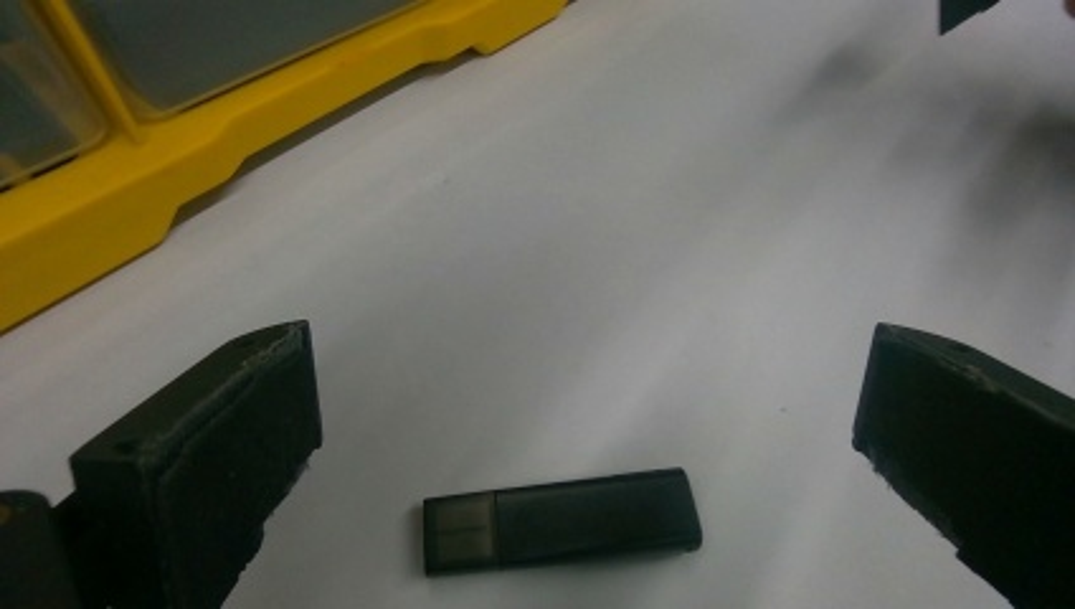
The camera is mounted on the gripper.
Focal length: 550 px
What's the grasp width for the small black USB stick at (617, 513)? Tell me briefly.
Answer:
Probably around 0.6 inches.
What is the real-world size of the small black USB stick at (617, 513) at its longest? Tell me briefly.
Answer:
2.4 inches or so.
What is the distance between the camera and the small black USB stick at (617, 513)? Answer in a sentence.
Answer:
It's 4.8 inches away.
